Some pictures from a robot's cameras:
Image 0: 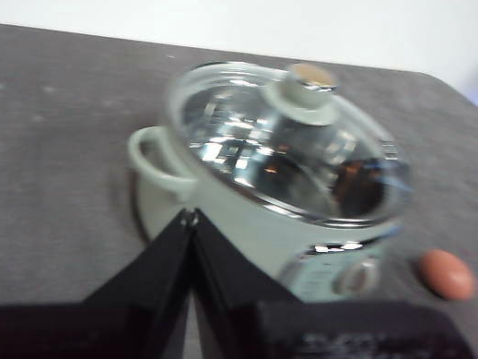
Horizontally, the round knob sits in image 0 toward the right.
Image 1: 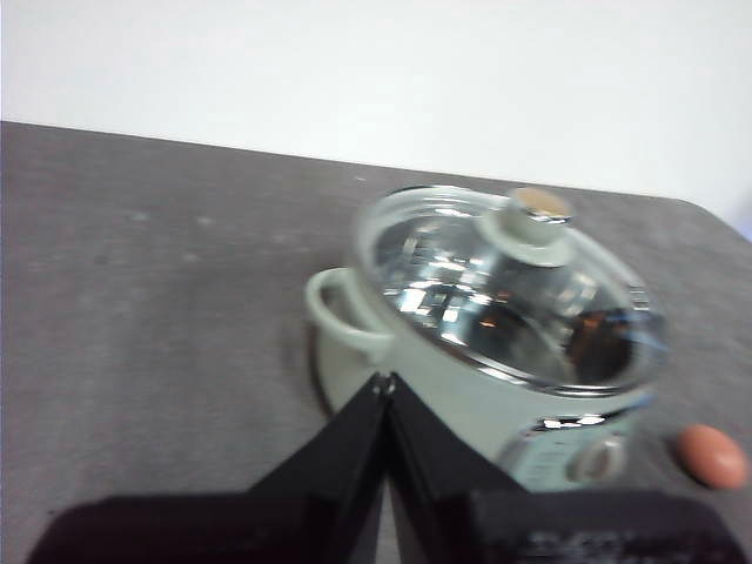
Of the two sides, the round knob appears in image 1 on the right.
